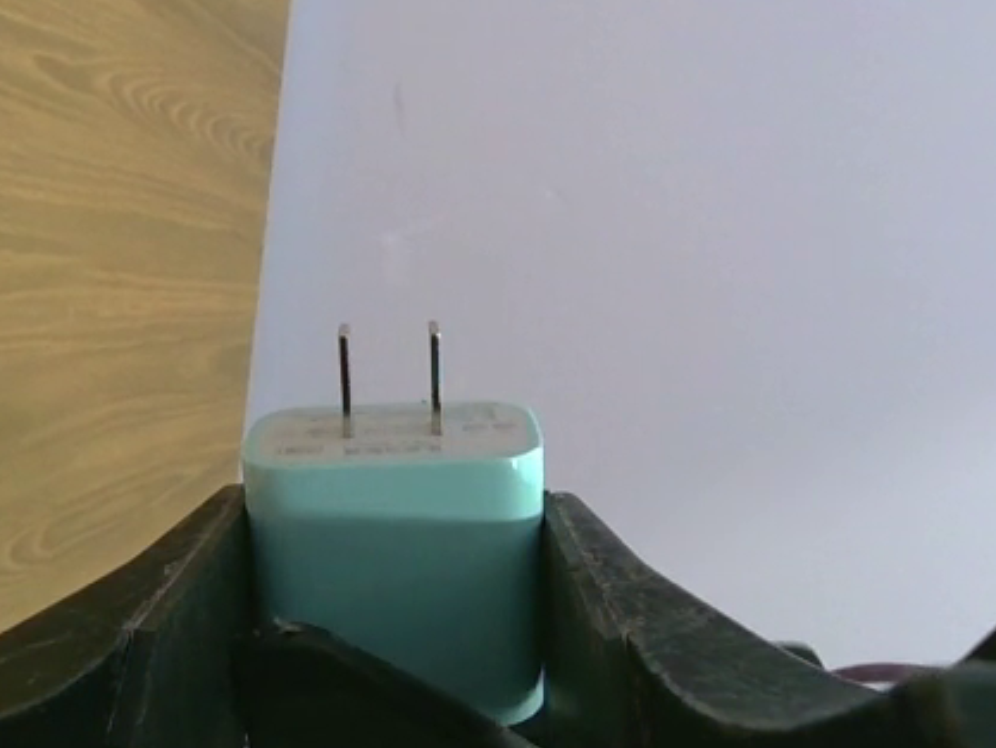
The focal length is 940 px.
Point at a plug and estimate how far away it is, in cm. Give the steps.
Pixel: (396, 513)
Edges: (251, 522), (539, 522)
Apparent size = 539 - 251 = 288 px
Actual size ≈ 3.8 cm
Depth = focal length · actual size / apparent size = 940 · 3.8 / 288 = 12.4 cm
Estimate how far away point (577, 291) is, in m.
0.662
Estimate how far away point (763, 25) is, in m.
0.624
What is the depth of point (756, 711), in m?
0.063
